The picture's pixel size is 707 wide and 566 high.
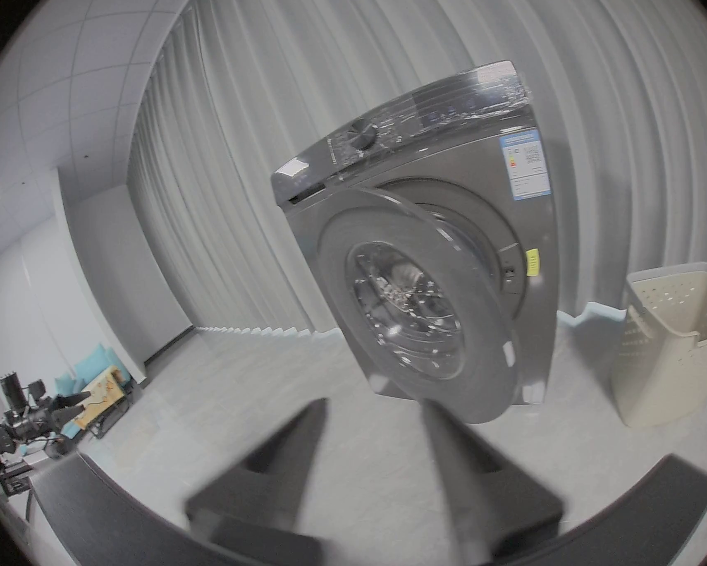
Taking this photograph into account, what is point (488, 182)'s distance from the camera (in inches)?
12.01

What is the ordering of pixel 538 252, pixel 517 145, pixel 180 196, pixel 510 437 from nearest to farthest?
pixel 517 145 < pixel 538 252 < pixel 510 437 < pixel 180 196

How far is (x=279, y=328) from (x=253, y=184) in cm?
111.9

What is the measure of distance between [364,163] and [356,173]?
0.026 metres

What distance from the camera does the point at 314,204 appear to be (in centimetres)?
49.2

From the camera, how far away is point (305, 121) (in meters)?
0.857

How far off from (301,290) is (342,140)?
1.031 metres

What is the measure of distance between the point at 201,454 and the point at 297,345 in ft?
2.902

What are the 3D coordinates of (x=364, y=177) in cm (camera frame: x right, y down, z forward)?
(2.1, -21.0, 40.4)

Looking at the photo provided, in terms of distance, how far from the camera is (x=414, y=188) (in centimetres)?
37.7

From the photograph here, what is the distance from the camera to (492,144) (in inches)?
10.66

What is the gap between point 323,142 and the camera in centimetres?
41.1

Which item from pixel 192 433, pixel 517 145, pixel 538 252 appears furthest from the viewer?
pixel 192 433

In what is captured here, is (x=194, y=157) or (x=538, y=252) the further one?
(x=194, y=157)

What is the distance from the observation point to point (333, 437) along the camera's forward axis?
2.245ft

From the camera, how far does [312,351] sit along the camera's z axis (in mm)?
1302

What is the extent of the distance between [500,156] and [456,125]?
89 mm

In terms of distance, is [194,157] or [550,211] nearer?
[550,211]

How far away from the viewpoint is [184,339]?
3.017m

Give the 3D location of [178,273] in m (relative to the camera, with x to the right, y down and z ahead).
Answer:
(-2.279, -0.134, 2.376)

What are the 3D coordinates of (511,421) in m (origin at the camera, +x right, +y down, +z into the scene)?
(0.458, 0.410, 0.461)

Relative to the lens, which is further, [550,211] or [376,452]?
[376,452]

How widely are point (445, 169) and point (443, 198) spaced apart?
0.179 ft
